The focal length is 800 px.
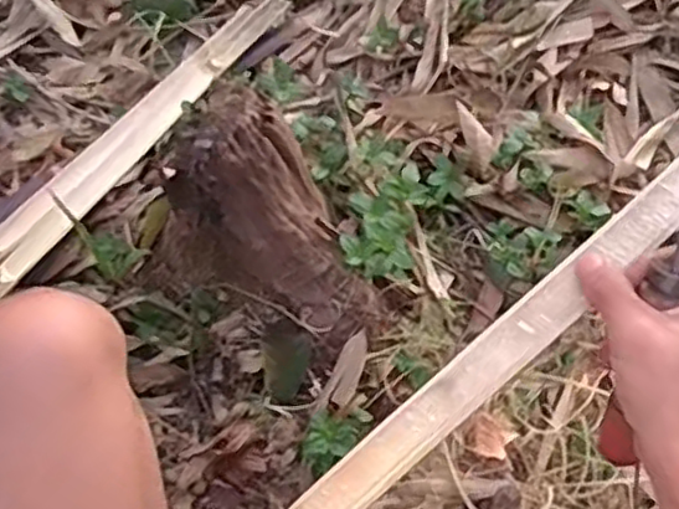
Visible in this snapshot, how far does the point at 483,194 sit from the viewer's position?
994 mm

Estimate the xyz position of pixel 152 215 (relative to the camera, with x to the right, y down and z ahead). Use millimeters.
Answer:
(-225, -47, 981)

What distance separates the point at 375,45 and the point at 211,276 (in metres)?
0.478

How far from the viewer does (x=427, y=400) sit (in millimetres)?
458

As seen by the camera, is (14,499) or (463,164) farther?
(463,164)

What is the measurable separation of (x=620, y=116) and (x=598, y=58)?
103 mm

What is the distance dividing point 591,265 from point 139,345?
0.601 metres

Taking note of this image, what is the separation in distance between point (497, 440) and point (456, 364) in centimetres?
40.1

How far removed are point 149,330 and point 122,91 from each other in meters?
0.411

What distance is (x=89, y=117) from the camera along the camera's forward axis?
109.5 cm

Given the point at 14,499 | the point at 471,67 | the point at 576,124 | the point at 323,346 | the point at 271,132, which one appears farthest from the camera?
the point at 471,67

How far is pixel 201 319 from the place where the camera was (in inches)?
34.66

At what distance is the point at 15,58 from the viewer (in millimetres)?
1154

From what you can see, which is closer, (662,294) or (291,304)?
(662,294)

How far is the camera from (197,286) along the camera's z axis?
0.892m

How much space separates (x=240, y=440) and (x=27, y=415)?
37.4cm

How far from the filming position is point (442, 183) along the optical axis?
1.001 meters

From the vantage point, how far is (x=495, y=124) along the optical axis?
1037mm

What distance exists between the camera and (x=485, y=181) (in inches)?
38.95

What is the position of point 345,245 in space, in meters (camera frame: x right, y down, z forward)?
(0.007, -0.010, 0.874)

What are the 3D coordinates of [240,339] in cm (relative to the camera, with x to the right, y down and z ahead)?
(-10.8, 9.3, 88.2)

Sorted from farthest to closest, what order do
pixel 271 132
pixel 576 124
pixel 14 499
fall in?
pixel 576 124 → pixel 271 132 → pixel 14 499

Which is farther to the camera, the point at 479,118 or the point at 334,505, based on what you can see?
the point at 479,118
